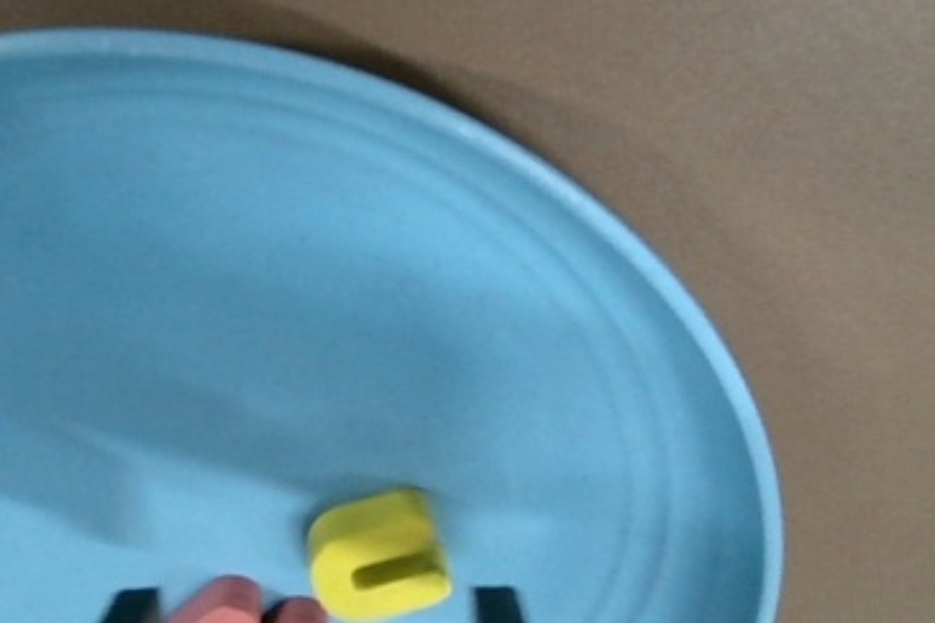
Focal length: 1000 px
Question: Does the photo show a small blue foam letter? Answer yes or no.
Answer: no

